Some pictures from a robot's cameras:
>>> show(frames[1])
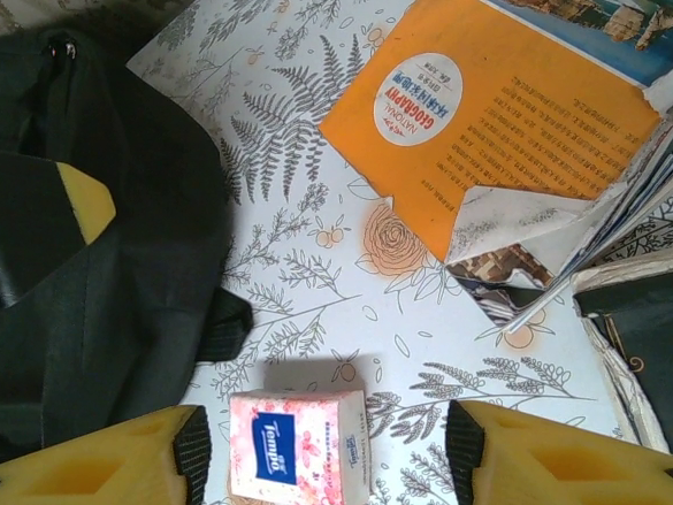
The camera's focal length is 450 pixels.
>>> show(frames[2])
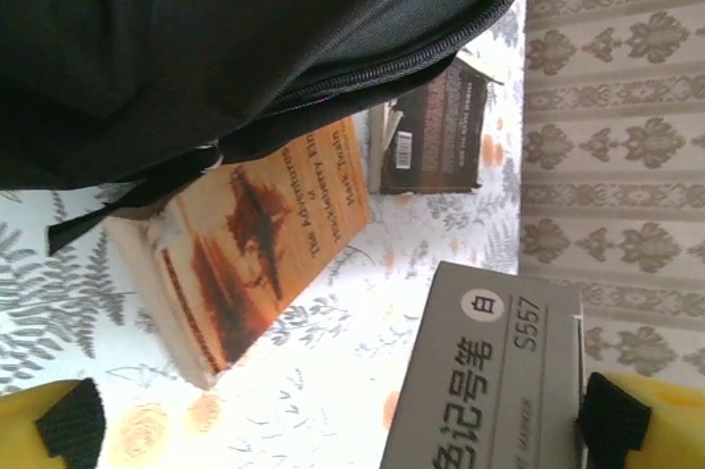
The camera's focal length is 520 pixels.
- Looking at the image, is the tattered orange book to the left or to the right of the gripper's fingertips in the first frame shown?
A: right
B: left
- A
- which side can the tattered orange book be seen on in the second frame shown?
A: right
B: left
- B
